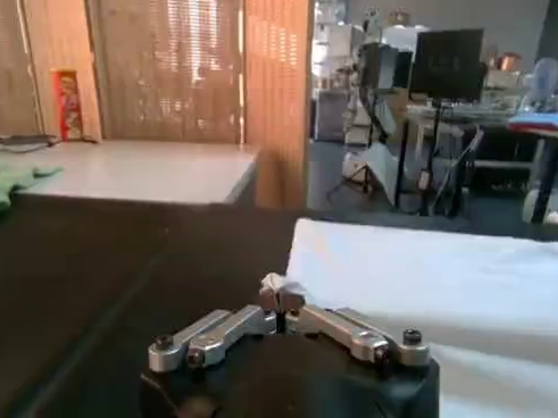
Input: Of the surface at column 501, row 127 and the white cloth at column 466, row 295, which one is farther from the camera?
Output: That's the surface at column 501, row 127.
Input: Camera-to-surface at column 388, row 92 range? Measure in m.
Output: Somewhere near 2.93 m.
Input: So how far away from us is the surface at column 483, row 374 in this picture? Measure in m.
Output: Depth: 0.26 m.
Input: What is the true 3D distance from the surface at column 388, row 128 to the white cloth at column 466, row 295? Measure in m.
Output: Estimated: 3.83 m.
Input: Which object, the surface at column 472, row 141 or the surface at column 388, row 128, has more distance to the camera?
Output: That would be the surface at column 388, row 128.
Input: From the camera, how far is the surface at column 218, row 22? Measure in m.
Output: Depth: 1.19 m.
